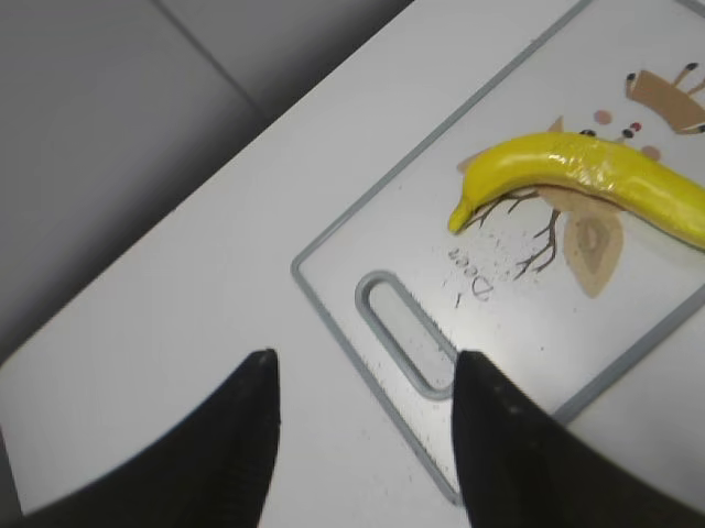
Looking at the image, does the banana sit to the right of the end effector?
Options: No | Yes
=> Yes
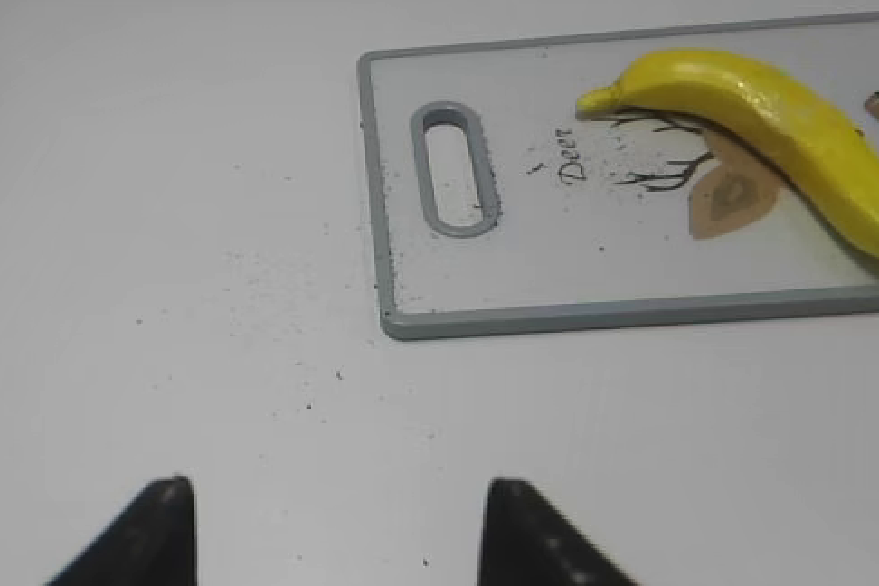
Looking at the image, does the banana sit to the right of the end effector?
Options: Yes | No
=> Yes
